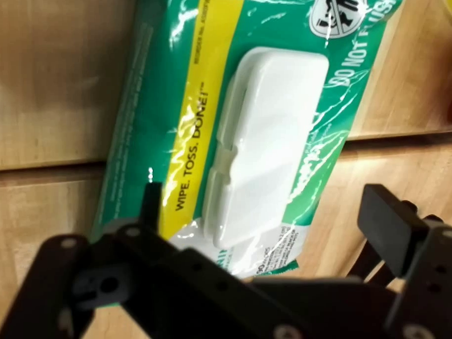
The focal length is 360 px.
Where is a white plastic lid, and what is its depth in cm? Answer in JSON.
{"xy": [275, 87], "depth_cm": 17.5}
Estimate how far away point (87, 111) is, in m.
0.200
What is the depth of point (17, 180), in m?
0.204
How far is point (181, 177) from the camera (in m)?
0.181
